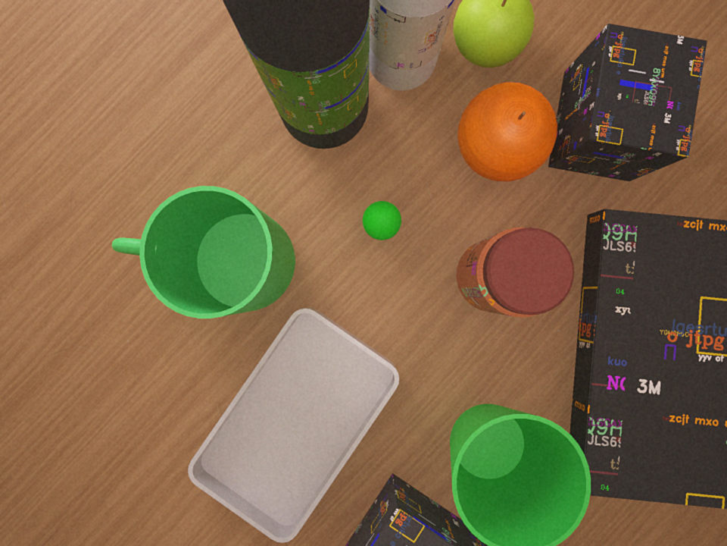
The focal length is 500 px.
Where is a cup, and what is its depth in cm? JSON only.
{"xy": [517, 477], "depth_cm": 40.1}
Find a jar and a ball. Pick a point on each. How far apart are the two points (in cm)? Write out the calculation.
Jar: at (516, 272), depth ≈ 31.9 cm
Ball: at (382, 220), depth ≈ 39.2 cm
Gap across the image ≈ 9.2 cm
Depth gap = 39.2 − 31.9 = 7.3 cm
Straight-line distance = √(gap across the image² + depth gap²) = √(9.2² + 7.3²) = 11.7 cm
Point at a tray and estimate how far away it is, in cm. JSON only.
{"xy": [294, 424], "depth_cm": 41.6}
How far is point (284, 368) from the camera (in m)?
0.417
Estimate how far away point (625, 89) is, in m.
0.346
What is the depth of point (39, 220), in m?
0.426
